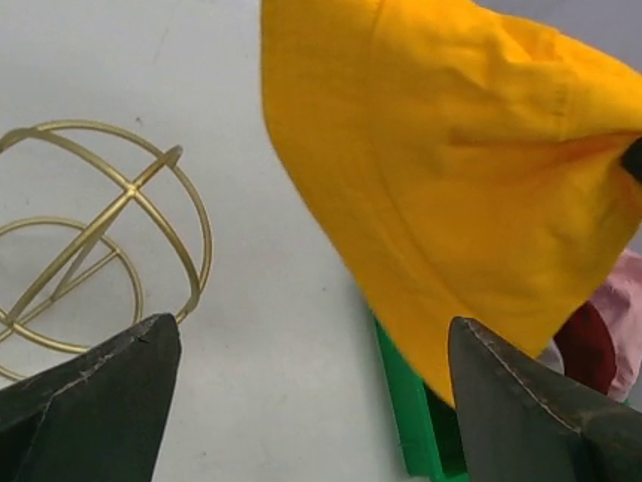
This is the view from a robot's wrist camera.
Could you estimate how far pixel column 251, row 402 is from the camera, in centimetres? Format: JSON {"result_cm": 55.4}
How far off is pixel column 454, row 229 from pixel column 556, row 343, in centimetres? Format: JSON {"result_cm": 36.7}
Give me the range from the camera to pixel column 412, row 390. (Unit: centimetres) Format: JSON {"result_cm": 59.8}
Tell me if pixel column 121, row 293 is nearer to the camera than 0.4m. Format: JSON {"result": false}
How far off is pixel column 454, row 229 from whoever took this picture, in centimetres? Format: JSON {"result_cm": 28.0}
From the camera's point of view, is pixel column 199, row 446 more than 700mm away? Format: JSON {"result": false}
